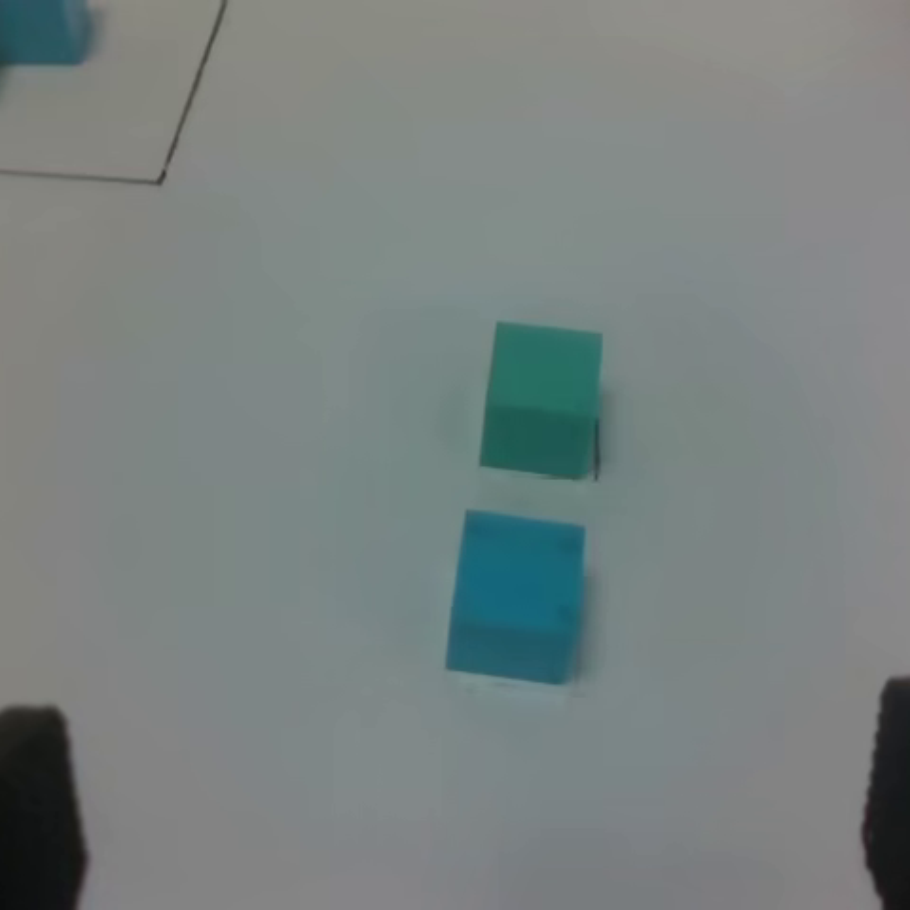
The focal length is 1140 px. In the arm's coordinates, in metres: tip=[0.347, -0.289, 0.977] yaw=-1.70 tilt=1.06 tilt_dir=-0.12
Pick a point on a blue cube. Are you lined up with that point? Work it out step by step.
Blue cube: pixel (516, 594)
Where the gripper would land if lowered vertically: below the picture
Offset right in the picture ≈ 0.024 m
Offset up in the picture ≈ 0.142 m
Picture right, in the arm's axes = (cos(yaw), sin(yaw)) = (cos(-1.70), sin(-1.70)) = (-0.129, -0.992)
Picture up, in the arm's axes = (-sin(yaw), cos(yaw)) = (0.992, -0.129)
Move = offset right × picture right + offset up × picture up = 0.024 × (-0.129, -0.992) + 0.142 × (0.992, -0.129) = (0.138, -0.042) m
Target = tip + move = (0.347, -0.289) + (0.138, -0.042) = (0.485, -0.331) m
Distance to move = √(0.138² + (-0.042)²) = 0.144 m
Lined up (within 0.02 m)? 0.144 ≥ 0.02, so no
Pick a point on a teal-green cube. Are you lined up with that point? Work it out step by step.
Teal-green cube: pixel (545, 397)
Where the gripper would land if lowered vertically: below the picture
Offset right in the picture ≈ 0.038 m
Offset up in the picture ≈ 0.216 m
Picture right, in the arm's axes = (cos(yaw), sin(yaw)) = (cos(-1.70), sin(-1.70)) = (-0.129, -0.992)
Picture up, in the arm's axes = (-sin(yaw), cos(yaw)) = (0.992, -0.129)
Move = offset right × picture right + offset up × picture up = 0.038 × (-0.129, -0.992) + 0.216 × (0.992, -0.129) = (0.209, -0.066) m
Target = tip + move = (0.347, -0.289) + (0.209, -0.066) = (0.556, -0.355) m
Distance to move = √(0.209² + (-0.066)²) = 0.219 m
Lined up (within 0.02 m)? 0.219 ≥ 0.02, so no
